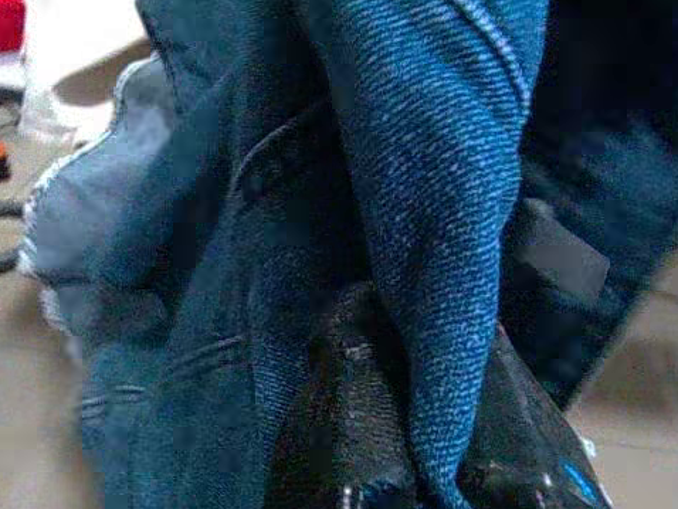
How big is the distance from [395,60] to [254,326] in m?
0.061

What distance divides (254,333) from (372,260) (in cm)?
4.7

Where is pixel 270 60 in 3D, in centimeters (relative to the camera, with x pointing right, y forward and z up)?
(-1.3, 11.0, 3.7)

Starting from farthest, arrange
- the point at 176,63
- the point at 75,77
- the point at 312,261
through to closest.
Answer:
the point at 75,77
the point at 176,63
the point at 312,261

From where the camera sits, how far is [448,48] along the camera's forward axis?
63 mm

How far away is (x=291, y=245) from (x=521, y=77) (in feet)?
0.189

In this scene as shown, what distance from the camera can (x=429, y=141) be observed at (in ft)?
0.201

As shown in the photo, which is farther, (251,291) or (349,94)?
(251,291)

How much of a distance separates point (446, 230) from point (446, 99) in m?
0.014

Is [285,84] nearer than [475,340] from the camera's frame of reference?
No

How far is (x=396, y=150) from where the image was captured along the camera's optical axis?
63 mm

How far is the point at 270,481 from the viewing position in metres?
0.065

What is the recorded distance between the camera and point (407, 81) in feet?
0.207

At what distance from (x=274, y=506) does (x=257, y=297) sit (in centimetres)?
5.3

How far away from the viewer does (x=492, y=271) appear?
6.0cm

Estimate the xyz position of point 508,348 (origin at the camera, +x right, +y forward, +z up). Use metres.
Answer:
(0.022, 0.073, -0.012)

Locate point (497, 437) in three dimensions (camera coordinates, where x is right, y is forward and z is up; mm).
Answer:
(17, 60, -20)

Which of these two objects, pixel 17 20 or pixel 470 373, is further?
pixel 17 20

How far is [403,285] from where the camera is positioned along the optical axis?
6.3 cm

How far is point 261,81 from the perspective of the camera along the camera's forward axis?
112 millimetres

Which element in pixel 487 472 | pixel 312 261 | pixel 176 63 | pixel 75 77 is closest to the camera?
pixel 487 472

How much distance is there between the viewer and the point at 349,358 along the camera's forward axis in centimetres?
6.5

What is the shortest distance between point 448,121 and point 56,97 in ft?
1.305
